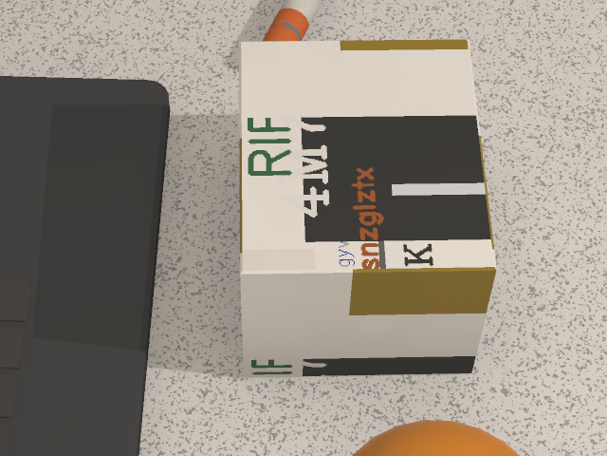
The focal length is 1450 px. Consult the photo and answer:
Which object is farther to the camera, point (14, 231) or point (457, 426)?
point (14, 231)

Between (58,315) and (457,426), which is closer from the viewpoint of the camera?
(457,426)

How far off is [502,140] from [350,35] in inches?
3.19

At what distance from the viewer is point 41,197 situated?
0.549m

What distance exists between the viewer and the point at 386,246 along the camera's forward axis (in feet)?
1.537

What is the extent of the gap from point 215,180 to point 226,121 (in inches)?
1.18

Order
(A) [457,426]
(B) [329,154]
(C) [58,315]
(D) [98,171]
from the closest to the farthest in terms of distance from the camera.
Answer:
1. (A) [457,426]
2. (B) [329,154]
3. (C) [58,315]
4. (D) [98,171]

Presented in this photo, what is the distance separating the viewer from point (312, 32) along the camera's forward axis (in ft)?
2.010

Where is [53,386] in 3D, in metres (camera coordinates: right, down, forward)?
(-0.087, 0.055, 0.504)

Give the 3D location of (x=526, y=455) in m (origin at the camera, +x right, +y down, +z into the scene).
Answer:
(0.078, 0.079, 0.506)

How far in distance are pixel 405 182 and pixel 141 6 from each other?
0.189 metres

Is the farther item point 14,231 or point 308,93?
point 14,231

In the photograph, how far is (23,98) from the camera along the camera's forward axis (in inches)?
22.64

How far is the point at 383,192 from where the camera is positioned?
48.0 cm

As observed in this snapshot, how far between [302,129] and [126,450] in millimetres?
124

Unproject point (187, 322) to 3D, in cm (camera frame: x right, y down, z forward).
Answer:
(-4.3, 3.5, 53.3)

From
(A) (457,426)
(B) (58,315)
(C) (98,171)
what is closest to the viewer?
(A) (457,426)

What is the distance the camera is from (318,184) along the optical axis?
0.481 meters

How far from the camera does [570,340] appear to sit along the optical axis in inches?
20.94

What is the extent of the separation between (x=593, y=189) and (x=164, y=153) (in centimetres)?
16.9

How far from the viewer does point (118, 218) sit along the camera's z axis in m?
0.544

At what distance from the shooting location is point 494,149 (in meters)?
0.580

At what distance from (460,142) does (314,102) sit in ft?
0.172
